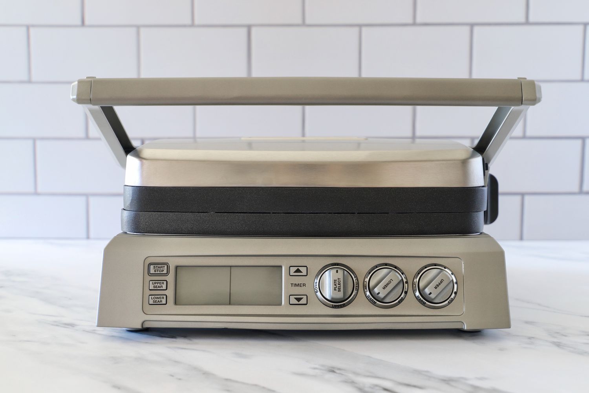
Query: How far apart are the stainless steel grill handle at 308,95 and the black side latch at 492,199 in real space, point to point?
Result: About 24.5 cm.
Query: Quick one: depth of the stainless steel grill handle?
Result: About 48.9 cm.
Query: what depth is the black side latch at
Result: About 65.2 cm.
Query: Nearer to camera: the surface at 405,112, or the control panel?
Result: The control panel.
